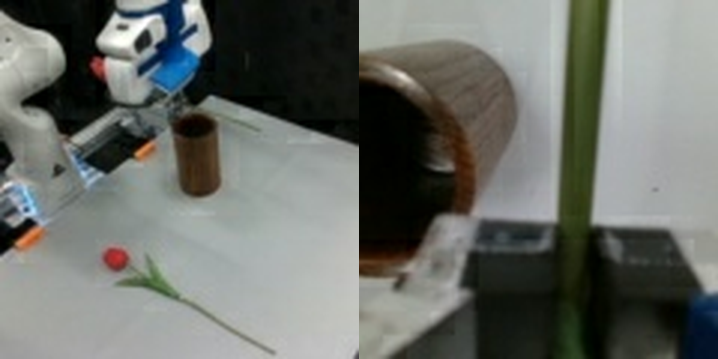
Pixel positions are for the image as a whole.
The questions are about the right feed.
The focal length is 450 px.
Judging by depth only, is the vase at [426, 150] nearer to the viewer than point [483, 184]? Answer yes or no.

No.

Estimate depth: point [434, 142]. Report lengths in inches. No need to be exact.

Depth: 12 in.

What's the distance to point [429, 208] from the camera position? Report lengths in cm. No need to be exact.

Roughly 25 cm.

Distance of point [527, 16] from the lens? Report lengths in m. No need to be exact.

Estimated at 0.30 m.

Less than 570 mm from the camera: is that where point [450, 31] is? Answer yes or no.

Yes.

